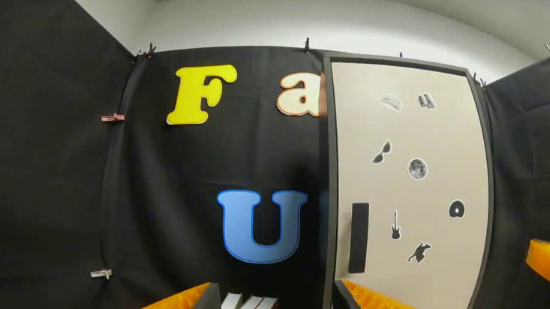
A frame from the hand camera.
[request] Please tell me whether the spot at (278, 64) or the spot at (305, 302) is farther from the camera.
(1) the spot at (305, 302)
(2) the spot at (278, 64)
[reply] 2
[request] So which is further, the spot at (193, 194) or the spot at (199, 55)?
(1) the spot at (193, 194)
(2) the spot at (199, 55)
[reply] 2
[request] Estimate the camera's range to the spot at (191, 124).
(1) 64.4 inches
(2) 35.1 inches
[reply] 2
